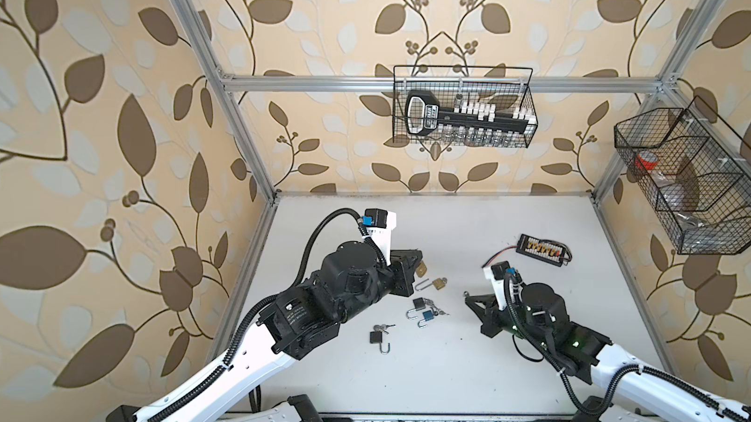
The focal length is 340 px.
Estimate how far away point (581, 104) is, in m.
1.001
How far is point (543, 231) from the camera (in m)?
1.134
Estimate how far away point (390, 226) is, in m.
0.566
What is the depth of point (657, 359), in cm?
86.4
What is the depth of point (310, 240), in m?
0.594
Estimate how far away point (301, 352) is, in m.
0.451
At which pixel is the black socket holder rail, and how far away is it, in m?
(422, 119), 0.875 m
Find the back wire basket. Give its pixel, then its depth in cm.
(477, 112), 84.0 cm
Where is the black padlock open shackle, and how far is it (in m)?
(375, 337), 0.898 m
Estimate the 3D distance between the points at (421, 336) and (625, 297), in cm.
59.5
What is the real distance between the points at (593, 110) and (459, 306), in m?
0.694
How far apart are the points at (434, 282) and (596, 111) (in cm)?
69.0
